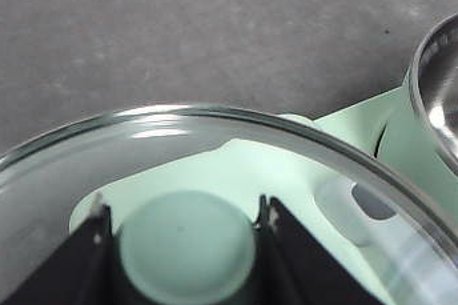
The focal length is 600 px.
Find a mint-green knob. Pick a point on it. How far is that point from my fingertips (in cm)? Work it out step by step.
Where the fingertips would meet: at (191, 223), depth: about 12.3 cm
Mint-green knob: at (187, 284), depth: about 10.6 cm
Forward = object depth - fingertip depth = 10.6 - 12.3 = -1.7 cm
Right of the fingertips: about -0.1 cm
Down from the fingertips: about 0.7 cm
Distance = sqrt(forward^2 + right^2 + down^2) = sqrt((-1.7)^2 + (-0.1)^2 + 0.7^2) = 1.8 cm
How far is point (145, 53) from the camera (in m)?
0.524
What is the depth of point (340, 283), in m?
0.087
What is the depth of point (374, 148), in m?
0.401
